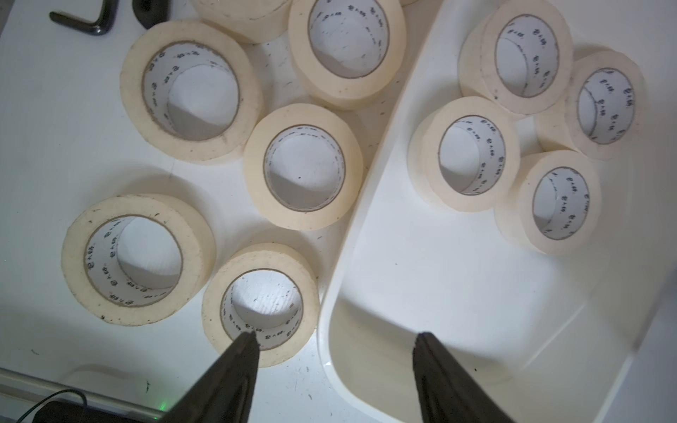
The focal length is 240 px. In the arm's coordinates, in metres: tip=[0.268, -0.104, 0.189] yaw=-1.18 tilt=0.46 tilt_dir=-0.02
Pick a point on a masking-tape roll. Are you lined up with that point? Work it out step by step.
Masking-tape roll: pixel (118, 300)
Spot straight below the gripper: (306, 247)
Gap right in the image ~ -0.175 m
Gap up in the image ~ -0.034 m
Image right, in the arm's axes = (cos(yaw), sin(yaw)) = (cos(-1.18), sin(-1.18)) = (0.381, -0.925)
Image up, in the arm's axes = (-sin(yaw), cos(yaw)) = (0.925, 0.381)
Move = gap right * image right + gap up * image up = -0.175 * (0.381, -0.925) + (-0.034) * (0.925, 0.381) = (-0.098, 0.149) m
New position = tip + move = (0.268, -0.104) + (-0.098, 0.149) = (0.170, 0.045) m
Length of the move = sqrt((-0.098)**2 + 0.149**2) = 0.178 m
Lined up (within 0.02 m)? 0.178 >= 0.02, so no
